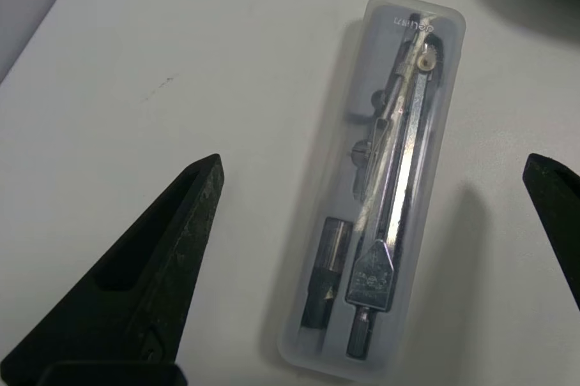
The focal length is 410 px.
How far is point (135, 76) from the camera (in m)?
0.17
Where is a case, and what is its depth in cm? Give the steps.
Location: (343, 326)
Edge pixels: (331, 374), (425, 2)
Span in pixels = √((425 - 331)² + (374 - 2)²) = 384 px
Real span ≈ 13.5 cm
Depth = focal length · real span / span in pixels = 410 · 13.5 / 384 = 14.4 cm
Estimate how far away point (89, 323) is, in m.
0.07
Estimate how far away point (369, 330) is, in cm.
13.2
